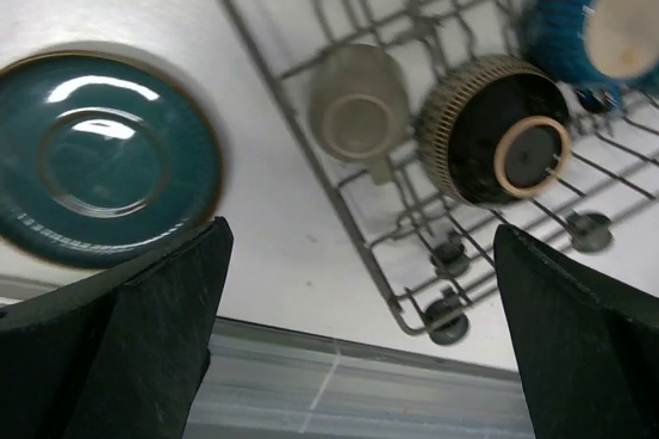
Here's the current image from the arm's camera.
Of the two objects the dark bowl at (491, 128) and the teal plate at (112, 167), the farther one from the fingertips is the teal plate.
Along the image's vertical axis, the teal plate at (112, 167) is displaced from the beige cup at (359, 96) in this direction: down.
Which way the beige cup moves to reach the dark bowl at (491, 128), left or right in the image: right.
